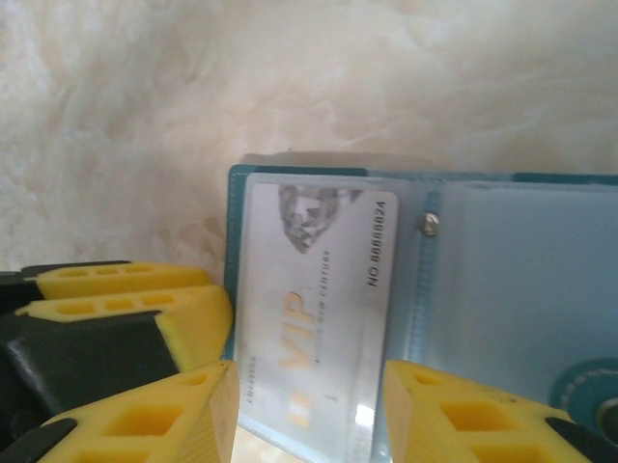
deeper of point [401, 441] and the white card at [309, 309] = the white card at [309, 309]
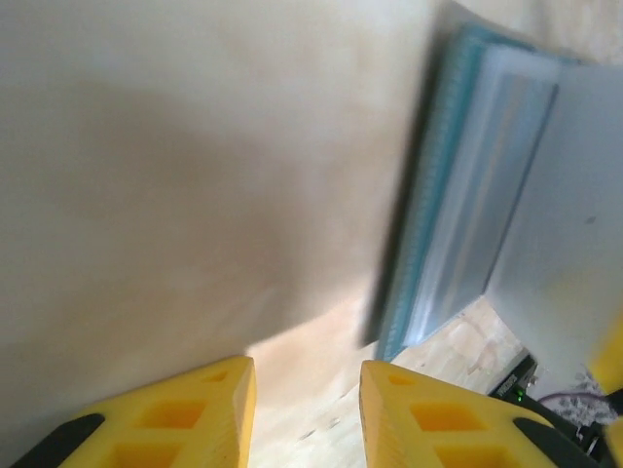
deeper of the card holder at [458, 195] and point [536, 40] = point [536, 40]
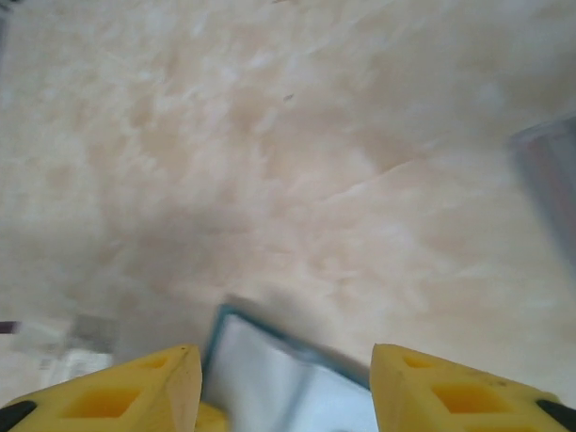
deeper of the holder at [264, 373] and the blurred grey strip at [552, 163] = the holder
